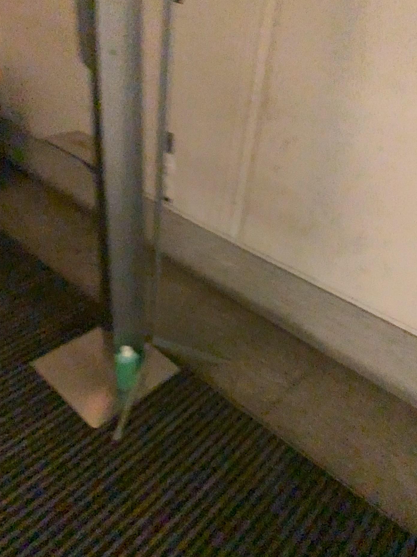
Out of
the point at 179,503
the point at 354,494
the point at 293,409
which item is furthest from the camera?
the point at 293,409

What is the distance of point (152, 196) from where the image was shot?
2238 millimetres

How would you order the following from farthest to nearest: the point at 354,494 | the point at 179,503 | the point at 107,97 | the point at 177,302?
the point at 177,302 > the point at 354,494 > the point at 179,503 > the point at 107,97

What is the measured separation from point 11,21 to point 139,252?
1377 mm

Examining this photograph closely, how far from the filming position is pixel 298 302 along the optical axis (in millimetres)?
1967

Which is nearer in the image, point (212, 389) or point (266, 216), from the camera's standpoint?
point (212, 389)

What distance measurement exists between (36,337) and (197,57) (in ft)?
4.02

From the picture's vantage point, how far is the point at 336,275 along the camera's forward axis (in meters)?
1.79

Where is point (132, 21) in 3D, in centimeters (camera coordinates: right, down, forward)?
(-17, -59, 110)

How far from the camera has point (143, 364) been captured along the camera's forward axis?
5.91 ft

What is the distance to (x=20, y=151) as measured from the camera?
286 cm

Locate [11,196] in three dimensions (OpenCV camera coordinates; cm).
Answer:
(-112, -47, 273)

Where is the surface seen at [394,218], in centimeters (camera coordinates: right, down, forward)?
(60, -19, 156)

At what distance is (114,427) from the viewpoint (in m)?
1.57

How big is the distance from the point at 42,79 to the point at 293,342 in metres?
1.78

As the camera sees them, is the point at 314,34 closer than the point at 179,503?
No

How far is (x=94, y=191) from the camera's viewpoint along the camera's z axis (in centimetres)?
133

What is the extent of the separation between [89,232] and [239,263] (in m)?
0.82

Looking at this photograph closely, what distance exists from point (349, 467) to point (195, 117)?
1.39 meters

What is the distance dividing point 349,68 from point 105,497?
1451mm

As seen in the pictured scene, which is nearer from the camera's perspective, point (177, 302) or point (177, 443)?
point (177, 443)

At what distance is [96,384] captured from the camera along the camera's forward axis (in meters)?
1.69

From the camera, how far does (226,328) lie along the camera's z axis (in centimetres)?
202
